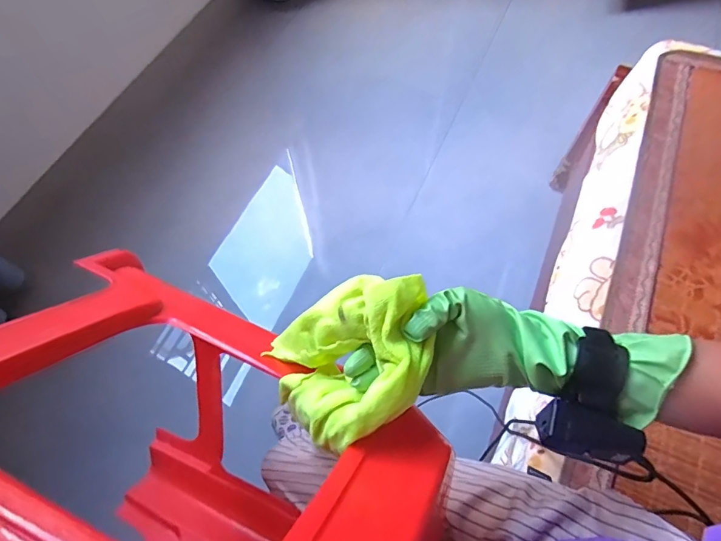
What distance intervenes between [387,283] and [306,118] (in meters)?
2.209

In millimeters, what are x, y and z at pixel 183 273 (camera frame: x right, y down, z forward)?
(-949, 18, 2326)

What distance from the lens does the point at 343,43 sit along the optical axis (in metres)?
2.105

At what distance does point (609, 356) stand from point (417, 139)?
7.136ft

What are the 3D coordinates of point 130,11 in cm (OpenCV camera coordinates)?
(-87.8, -98.9, 165.3)

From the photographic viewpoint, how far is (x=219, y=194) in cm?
234.6

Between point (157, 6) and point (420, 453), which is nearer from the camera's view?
point (420, 453)

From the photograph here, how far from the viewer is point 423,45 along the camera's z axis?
81.00 inches

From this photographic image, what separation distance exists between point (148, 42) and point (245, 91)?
0.489m

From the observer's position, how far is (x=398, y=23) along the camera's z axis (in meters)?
2.035

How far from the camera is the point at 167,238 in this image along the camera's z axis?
7.194 feet

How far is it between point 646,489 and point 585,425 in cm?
25.8

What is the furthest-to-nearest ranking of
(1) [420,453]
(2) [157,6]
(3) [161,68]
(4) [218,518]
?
(3) [161,68] > (2) [157,6] > (4) [218,518] > (1) [420,453]

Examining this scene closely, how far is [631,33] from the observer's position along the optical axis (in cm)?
148.1

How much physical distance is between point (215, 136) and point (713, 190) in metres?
2.089

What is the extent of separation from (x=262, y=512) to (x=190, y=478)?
12.7cm

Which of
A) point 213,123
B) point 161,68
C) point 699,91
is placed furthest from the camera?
point 213,123

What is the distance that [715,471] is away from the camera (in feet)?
1.598

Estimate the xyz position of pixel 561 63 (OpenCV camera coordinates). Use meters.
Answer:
(0.777, -0.800, 1.679)

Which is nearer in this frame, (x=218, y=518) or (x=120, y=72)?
(x=218, y=518)

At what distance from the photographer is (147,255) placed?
212.8cm

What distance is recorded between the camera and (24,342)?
350 millimetres

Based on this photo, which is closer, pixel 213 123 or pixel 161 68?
pixel 161 68
